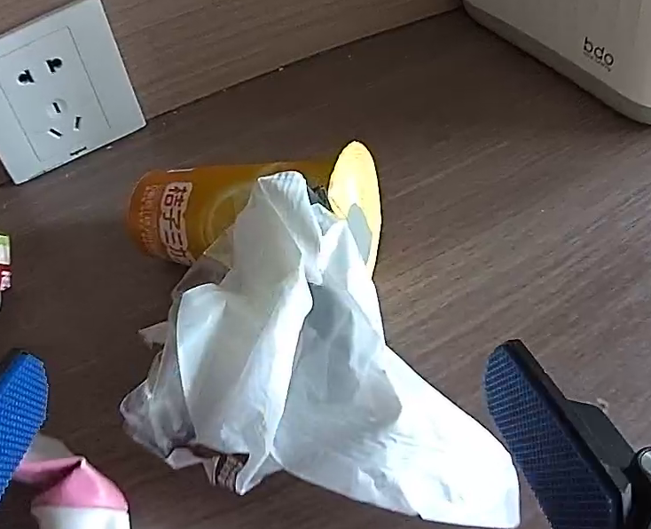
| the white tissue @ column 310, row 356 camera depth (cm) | 14 |
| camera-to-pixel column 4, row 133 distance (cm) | 25 |
